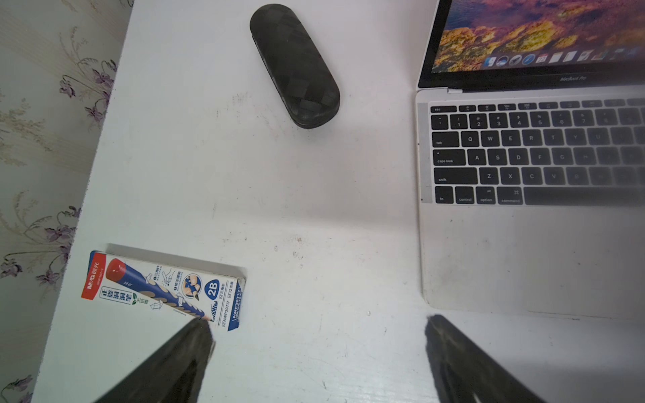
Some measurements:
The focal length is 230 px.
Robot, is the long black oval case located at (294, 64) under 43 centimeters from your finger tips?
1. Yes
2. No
1. Yes

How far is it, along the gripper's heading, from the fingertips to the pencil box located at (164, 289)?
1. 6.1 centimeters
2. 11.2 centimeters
2. 11.2 centimeters

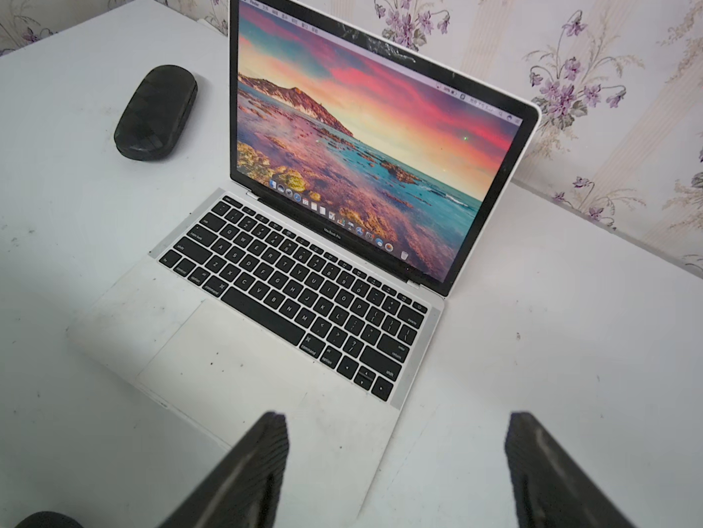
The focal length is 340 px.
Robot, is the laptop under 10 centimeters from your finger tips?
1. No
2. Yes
1. No

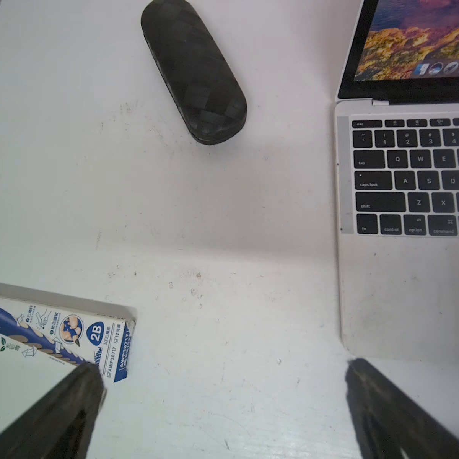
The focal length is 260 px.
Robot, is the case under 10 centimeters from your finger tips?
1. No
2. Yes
1. No

